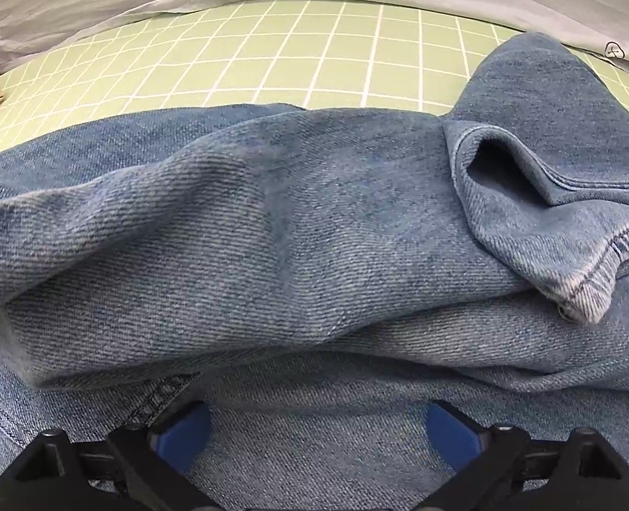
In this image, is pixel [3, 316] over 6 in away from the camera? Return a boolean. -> False
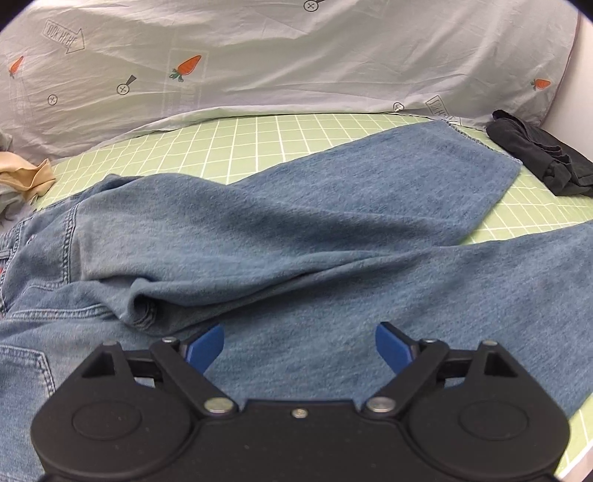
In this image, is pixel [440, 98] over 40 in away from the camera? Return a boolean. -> False
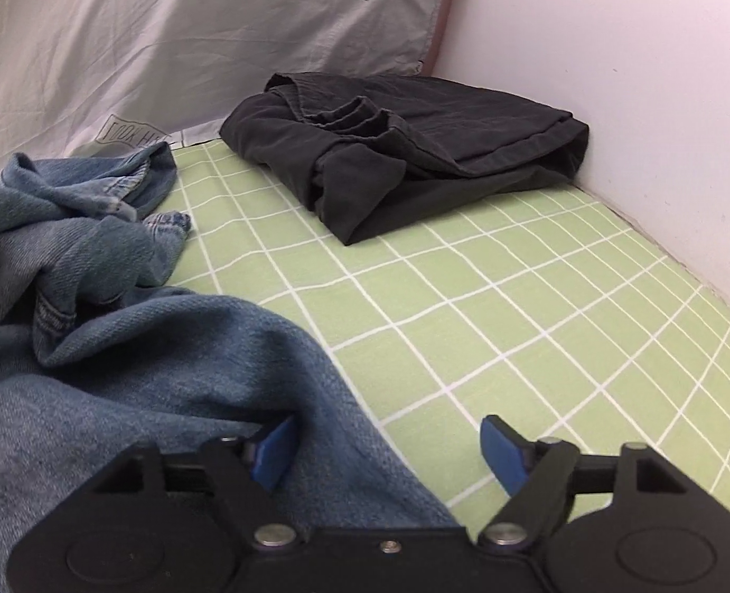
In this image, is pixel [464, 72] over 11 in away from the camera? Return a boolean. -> True
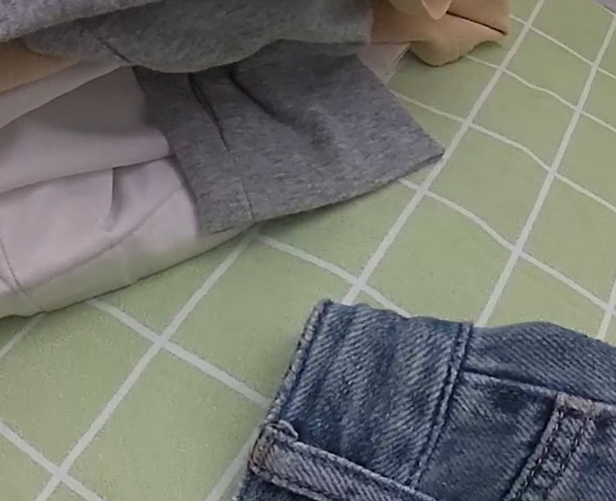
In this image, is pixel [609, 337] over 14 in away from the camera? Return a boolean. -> False
